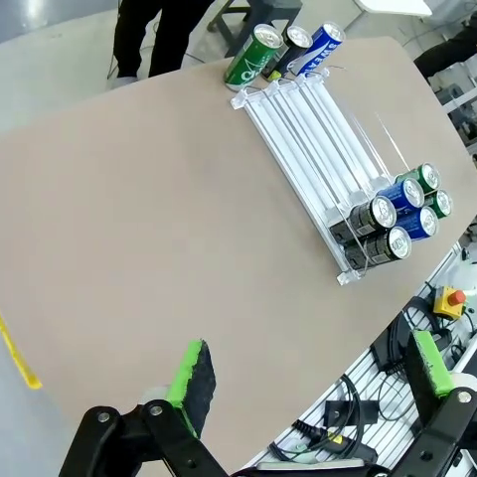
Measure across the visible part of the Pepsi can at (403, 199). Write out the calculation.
True span ≈ 5.3 cm
Endpoints: (395, 182), (410, 211)
Span in pixels = sqrt((410 - 395)^2 + (211 - 182)^2) = 33 px
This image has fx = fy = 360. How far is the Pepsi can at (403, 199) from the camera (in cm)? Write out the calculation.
Distance from the camera = focal length * true span / span in pixels = 360 * 5.3 / 33 = 57.8 cm
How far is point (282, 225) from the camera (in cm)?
59.4
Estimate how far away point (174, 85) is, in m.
0.546
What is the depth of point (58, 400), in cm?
36.3
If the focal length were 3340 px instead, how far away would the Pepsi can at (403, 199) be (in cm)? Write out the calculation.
Distance from the camera = focal length * true span / span in pixels = 3340 * 5.3 / 33 = 536.4 cm
